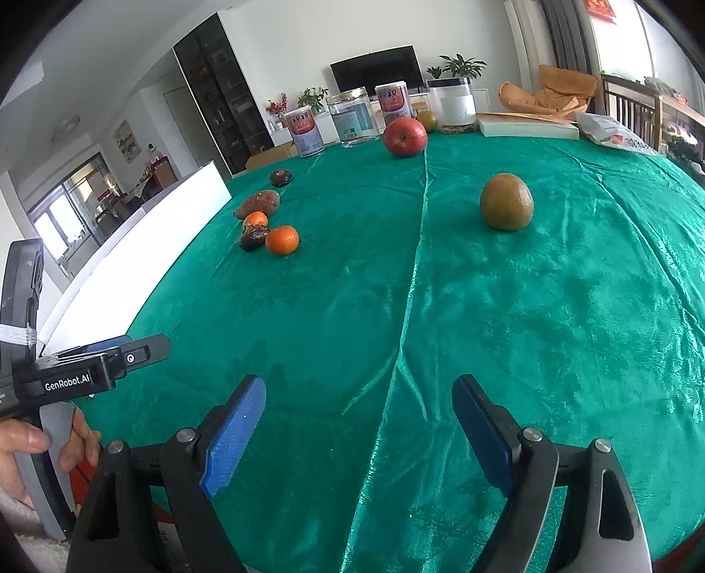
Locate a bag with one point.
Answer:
[616,134]

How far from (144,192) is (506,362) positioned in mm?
4796

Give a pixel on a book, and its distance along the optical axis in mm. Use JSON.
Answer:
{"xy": [527, 125], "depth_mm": 369}

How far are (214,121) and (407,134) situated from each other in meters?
3.647

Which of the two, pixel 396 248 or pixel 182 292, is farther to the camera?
pixel 182 292

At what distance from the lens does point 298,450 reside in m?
0.129

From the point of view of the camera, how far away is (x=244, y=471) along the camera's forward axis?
4.90 inches

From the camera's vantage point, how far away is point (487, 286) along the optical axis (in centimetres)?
17.1

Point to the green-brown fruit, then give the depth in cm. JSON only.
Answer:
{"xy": [506, 201], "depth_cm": 19.0}

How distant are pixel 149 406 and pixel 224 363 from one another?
3.86 inches

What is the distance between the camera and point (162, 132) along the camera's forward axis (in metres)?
3.118

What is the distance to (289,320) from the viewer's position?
0.206 meters

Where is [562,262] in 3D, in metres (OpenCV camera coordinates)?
(0.158, -0.021, 0.163)

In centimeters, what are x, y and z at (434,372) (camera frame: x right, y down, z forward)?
(4.5, 4.7, 14.0)

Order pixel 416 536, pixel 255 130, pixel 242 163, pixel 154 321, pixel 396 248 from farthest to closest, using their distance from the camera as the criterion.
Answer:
pixel 242 163 → pixel 255 130 → pixel 154 321 → pixel 396 248 → pixel 416 536

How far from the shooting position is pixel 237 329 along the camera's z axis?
22.0cm

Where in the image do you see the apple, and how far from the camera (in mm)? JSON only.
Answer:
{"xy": [404, 137], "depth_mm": 373}

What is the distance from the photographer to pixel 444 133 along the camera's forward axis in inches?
18.31

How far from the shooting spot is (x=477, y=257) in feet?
0.636

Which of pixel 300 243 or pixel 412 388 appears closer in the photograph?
pixel 412 388
